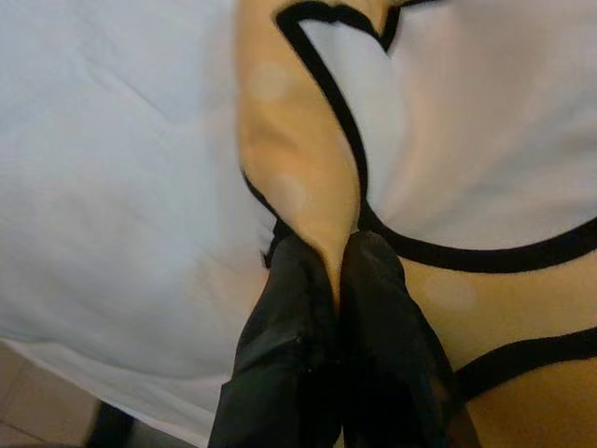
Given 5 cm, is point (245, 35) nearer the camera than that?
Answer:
Nope
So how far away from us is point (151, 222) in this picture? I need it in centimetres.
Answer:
About 12.5 cm
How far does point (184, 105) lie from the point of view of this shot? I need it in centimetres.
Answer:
About 12.5 cm
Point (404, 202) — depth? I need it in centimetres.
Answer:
About 10.1 cm
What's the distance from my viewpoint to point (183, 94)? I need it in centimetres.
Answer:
About 12.6 cm
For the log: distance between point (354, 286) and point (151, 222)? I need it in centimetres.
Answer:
About 8.1 cm
